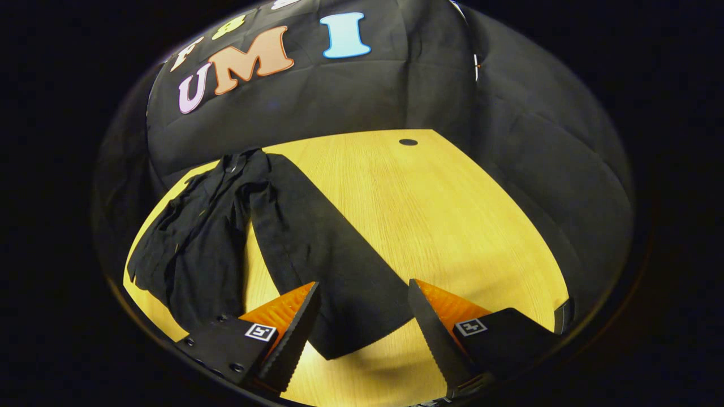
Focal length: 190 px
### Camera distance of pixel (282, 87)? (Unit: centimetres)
approx. 46 centimetres

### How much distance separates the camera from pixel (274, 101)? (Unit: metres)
approx. 0.50 metres

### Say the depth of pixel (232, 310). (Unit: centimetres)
approx. 16 centimetres

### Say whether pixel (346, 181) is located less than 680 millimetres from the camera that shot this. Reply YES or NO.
YES

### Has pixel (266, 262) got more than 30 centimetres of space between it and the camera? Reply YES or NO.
NO

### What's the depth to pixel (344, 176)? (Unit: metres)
approx. 0.35 metres

